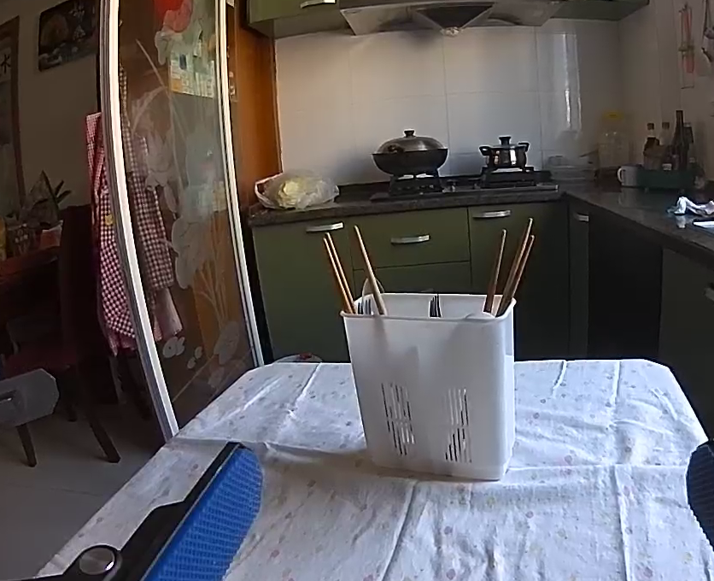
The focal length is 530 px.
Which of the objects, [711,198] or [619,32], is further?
[619,32]

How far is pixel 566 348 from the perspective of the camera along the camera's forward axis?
82.18 inches

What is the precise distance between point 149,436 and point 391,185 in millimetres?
1476

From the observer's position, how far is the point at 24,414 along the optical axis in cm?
17.9

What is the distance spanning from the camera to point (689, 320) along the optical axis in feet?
3.103

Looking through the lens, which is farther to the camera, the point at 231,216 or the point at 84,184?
the point at 84,184

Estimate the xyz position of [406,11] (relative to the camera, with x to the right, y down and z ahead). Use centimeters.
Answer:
(16.2, -117.8, 200.7)

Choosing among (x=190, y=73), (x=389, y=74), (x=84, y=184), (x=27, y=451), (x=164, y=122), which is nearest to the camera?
(x=164, y=122)

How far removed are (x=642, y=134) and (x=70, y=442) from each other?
9.553 ft

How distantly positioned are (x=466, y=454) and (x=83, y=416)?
2389mm

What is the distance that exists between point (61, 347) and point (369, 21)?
1849 mm

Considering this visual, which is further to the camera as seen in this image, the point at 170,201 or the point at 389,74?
the point at 389,74

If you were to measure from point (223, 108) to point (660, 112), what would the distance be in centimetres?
180.0

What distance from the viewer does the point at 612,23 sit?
2.165 metres

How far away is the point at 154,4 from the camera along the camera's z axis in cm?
134.9

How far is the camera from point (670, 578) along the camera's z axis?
0.913 ft

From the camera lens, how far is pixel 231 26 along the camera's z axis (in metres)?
1.960

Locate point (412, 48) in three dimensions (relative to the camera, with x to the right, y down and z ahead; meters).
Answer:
(0.227, -1.167, 2.350)

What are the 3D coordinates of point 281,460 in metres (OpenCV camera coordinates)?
(-0.083, 0.173, 0.523)

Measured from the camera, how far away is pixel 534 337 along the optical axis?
2099mm

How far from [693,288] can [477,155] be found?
1641 mm

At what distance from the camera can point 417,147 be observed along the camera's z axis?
2116mm

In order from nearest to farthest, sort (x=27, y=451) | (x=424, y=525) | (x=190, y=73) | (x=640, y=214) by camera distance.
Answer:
(x=424, y=525) → (x=640, y=214) → (x=190, y=73) → (x=27, y=451)
